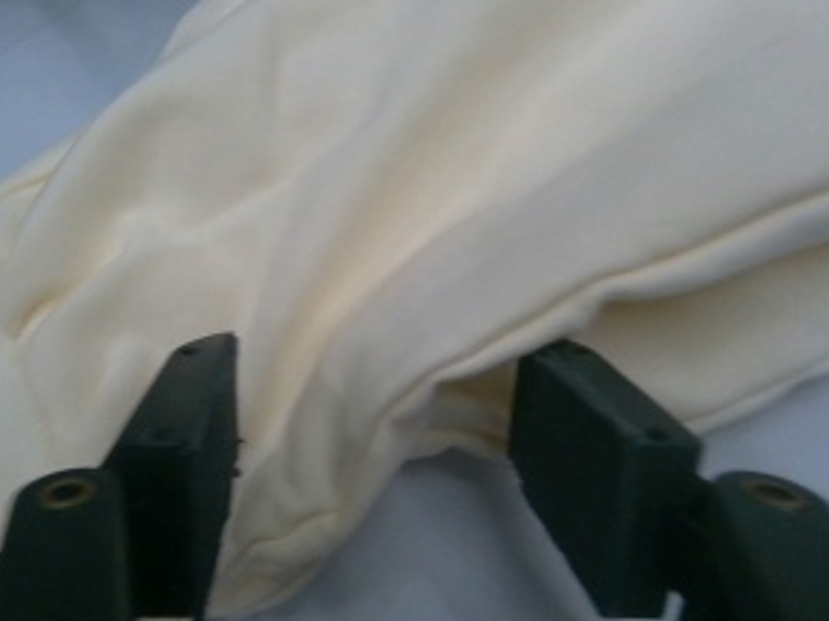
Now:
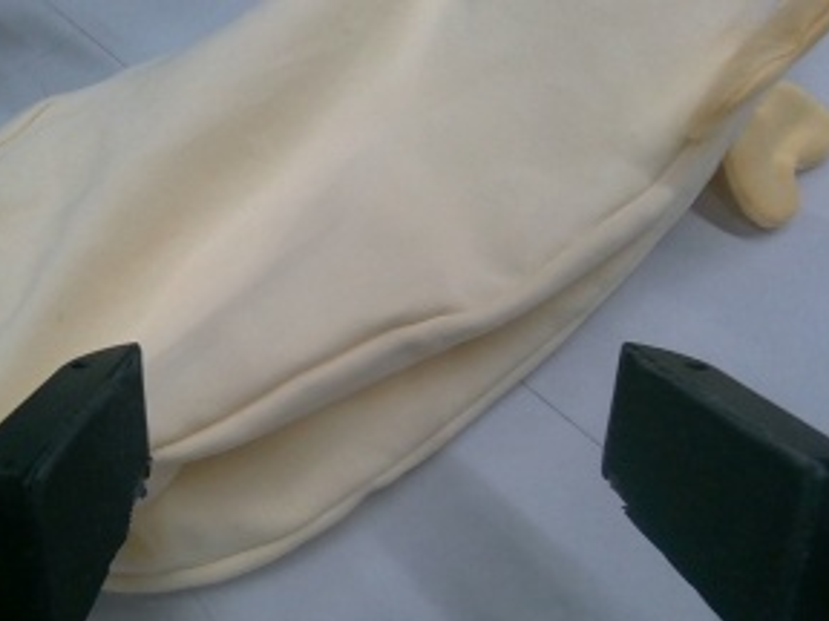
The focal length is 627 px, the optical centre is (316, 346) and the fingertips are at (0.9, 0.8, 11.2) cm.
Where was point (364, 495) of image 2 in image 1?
[795, 385]
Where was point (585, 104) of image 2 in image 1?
out of view
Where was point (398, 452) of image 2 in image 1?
out of view
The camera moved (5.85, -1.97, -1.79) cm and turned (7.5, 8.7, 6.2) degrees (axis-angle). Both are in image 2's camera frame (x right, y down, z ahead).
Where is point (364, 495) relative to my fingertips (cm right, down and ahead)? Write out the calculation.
Match in image 1: (795, 385)
Lens distortion: small
Without the rotation = (795, 385) rotated by (-7.5, -8.7, -6.2) degrees = (669, 418)
Shift in x = 669 - 364 = 305 px
Pixels from centre = 669 - 316 = 353 px
Depth = (focal length · move right - pixels from centre · move ahead) / shift = (627 · 5.85 - 353 · (-1.79)) / 305 = (3667.95 - (-631.87)) / 305 = 4299.82 / 305 = 14.1 cm
Right of the camera = (x - centre x) · depth / focal length = (364 - 316) · 14.1 / 627 = 1.1 cm
Down from the camera = (y - centre y) · depth / focal length = (495 - 346) · 14.1 / 627 = 3.4 cm
Offset = (right, down, depth) - fingertips = (1.1, 3.4, 14.1) - (0.9, 0.8, 11.2) = (0.2, 2.6, 2.9) cm
Between the fingers? no
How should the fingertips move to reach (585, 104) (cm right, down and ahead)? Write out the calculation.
Match in image 1: out of view, so can't triangulate
Depth ≈ 16.2 cm
Right of the camera = (x - centre x) · depth / focal length = (585 - 316) · 16.2 / 627 = 7.0 cm
Down from the camera = (y - centre y) · depth / focal length = (104 - 346) · 16.2 / 627 = -6.3 cm
Offset = (right, down, depth) - fingertips = (7.0, -6.3, 16.2) - (0.9, 0.8, 11.2) = (6.1, -7.1, 5.0) cm
Between the fingers? no
